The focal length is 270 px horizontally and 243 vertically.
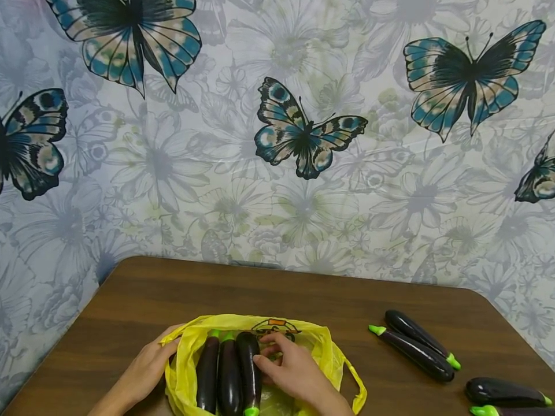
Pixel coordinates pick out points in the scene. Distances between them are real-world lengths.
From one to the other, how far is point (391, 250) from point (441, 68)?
45.4cm

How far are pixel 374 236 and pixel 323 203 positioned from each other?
169 millimetres

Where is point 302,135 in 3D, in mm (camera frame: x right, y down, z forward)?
(51, -166, 559)

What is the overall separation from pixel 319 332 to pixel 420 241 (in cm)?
38.4

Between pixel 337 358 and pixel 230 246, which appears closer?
pixel 337 358

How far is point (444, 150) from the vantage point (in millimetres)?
573

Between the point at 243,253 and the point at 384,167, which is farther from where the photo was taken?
the point at 243,253

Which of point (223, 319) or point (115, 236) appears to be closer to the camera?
point (223, 319)

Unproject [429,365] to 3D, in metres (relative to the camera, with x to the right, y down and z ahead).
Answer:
(0.293, 0.338, 0.529)

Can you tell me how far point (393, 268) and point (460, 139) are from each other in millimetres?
389

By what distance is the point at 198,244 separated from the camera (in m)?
0.689

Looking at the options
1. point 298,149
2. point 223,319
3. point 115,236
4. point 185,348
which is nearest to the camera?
point 185,348

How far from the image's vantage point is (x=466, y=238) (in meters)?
0.703

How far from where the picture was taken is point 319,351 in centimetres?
51.5

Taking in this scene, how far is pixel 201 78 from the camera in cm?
47.5

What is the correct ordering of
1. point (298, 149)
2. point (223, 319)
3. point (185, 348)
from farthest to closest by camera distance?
1. point (298, 149)
2. point (223, 319)
3. point (185, 348)

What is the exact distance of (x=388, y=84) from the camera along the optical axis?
1.687 ft

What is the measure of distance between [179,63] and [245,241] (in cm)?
46.7

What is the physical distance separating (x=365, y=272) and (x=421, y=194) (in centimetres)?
27.7

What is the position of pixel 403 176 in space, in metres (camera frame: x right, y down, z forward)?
(0.273, -0.075, 0.590)

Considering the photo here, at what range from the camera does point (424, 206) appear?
0.645 m

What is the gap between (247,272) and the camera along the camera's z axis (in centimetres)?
73.7

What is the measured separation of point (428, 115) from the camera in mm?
530
